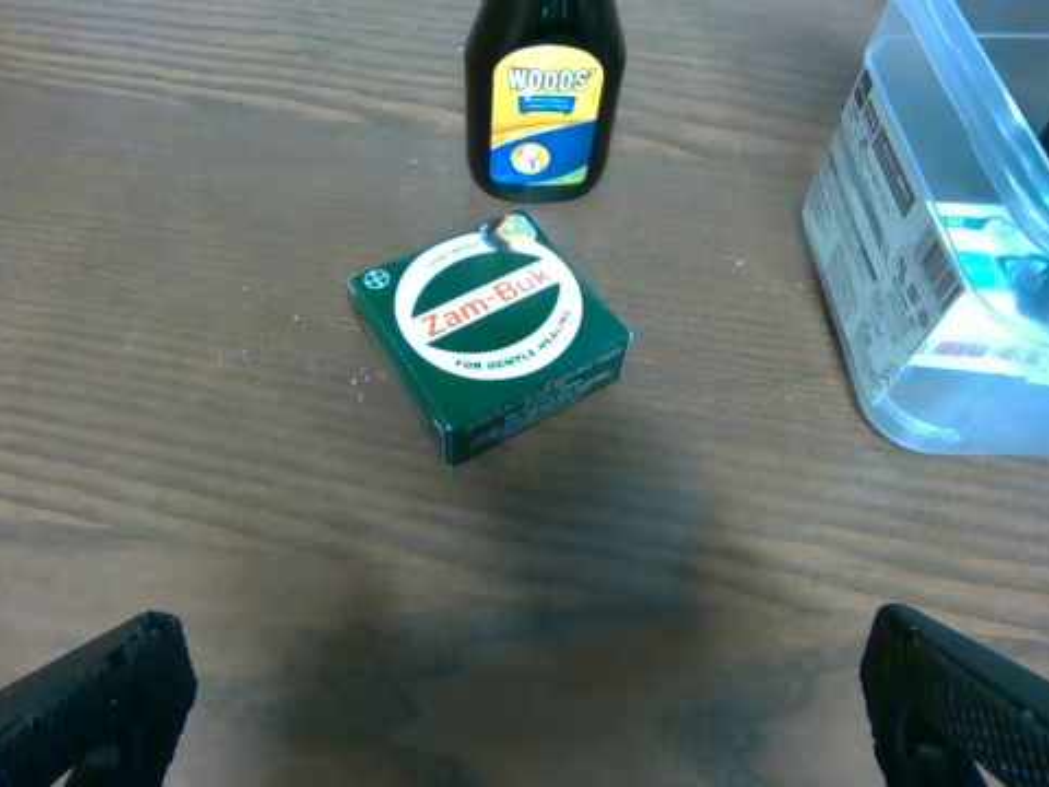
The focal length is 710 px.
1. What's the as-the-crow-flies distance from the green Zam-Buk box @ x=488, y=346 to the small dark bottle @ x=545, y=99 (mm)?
About 89 mm
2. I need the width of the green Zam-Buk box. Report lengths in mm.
About 63 mm
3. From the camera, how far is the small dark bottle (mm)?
About 234 mm
